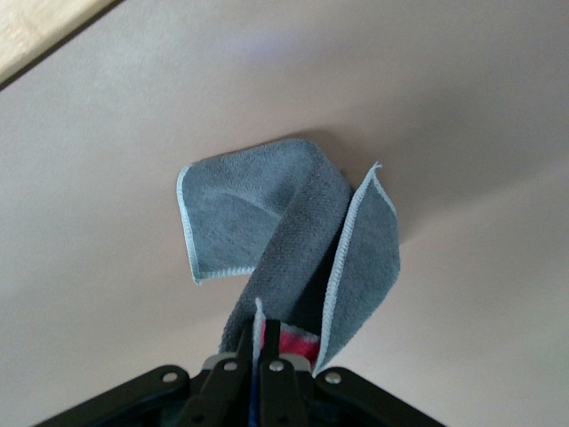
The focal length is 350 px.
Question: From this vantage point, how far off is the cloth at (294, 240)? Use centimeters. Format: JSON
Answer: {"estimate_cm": 17.2}

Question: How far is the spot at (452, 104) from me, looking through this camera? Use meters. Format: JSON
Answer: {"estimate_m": 0.225}

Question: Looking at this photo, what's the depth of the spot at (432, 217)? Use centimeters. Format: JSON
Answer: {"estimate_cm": 26.2}

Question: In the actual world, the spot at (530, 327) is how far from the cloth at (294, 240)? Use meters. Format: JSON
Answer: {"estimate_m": 0.282}

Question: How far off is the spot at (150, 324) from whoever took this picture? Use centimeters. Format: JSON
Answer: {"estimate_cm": 30.4}

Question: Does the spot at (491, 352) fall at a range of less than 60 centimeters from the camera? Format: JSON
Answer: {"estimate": true}

